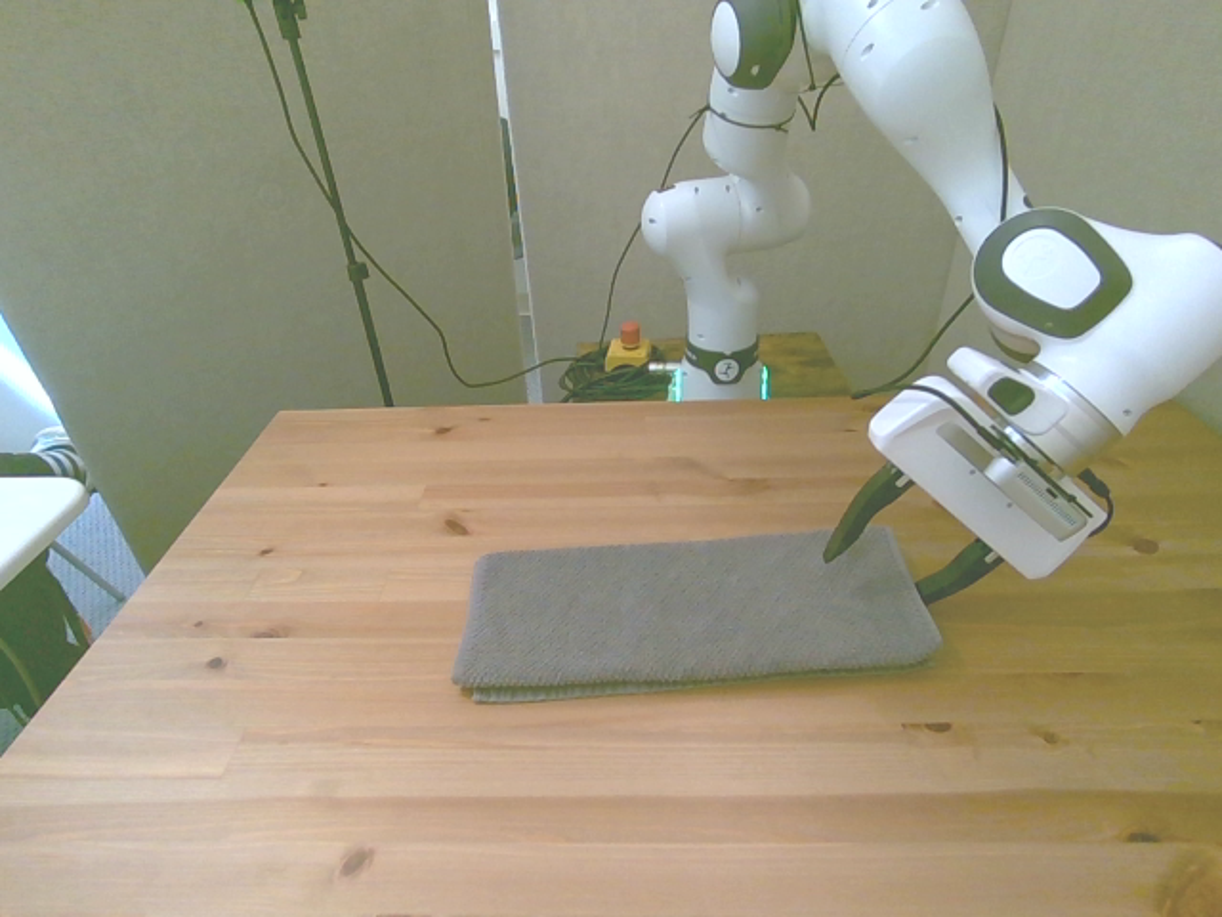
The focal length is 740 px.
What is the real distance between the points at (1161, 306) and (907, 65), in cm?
28.4
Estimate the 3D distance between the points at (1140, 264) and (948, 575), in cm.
27.1
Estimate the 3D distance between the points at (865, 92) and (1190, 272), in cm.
30.4
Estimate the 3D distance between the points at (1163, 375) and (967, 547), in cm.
19.1
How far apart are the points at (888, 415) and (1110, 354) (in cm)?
15.3
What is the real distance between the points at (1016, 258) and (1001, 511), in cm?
19.4
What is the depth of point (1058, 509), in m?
0.59
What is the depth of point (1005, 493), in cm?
58.2
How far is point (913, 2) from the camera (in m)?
0.62
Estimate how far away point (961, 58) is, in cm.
61.4
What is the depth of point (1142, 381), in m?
0.52
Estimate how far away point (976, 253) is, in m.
0.58
